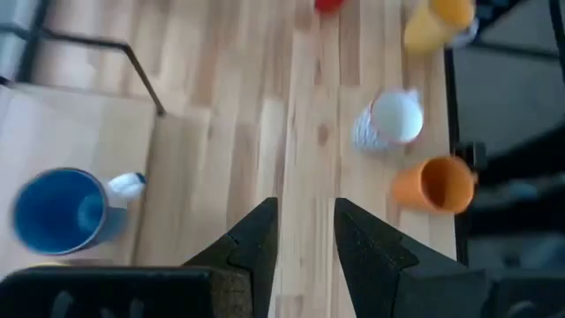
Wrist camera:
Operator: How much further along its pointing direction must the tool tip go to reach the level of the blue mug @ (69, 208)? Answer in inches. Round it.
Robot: around 8 in
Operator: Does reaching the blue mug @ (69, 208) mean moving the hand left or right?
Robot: left
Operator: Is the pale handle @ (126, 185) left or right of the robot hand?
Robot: left
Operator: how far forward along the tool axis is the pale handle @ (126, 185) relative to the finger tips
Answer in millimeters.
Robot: around 191 mm
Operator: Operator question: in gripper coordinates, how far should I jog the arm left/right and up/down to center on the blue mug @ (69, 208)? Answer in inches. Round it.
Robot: left: 11 in, down: 5 in
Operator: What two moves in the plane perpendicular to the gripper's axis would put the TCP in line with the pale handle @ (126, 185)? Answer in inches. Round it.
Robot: left: 7 in, down: 3 in
